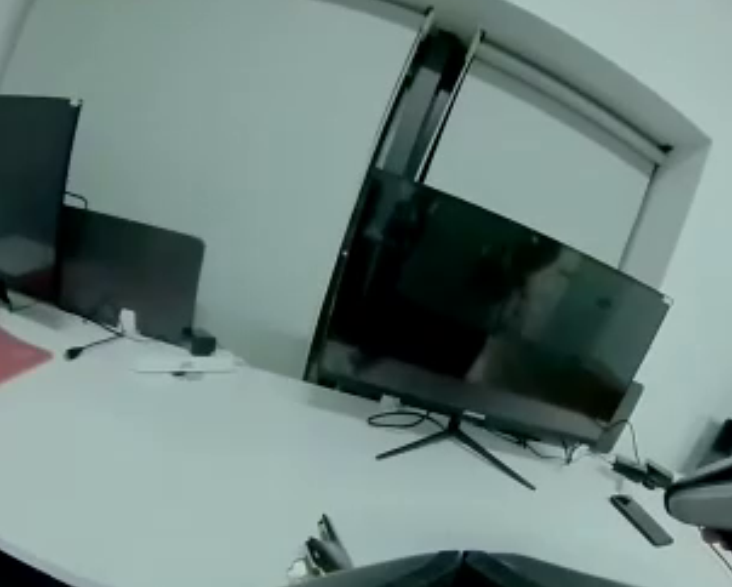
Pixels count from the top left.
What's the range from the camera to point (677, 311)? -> Seen from the camera, point (677, 311) lies at a depth of 0.854 metres.
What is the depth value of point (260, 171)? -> The distance between the camera and point (260, 171) comes out to 0.985 metres.
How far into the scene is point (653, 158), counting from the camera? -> The distance between the camera and point (653, 158) comes out to 0.989 metres.
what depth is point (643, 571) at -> Measured from the camera, point (643, 571) is 0.386 metres away.
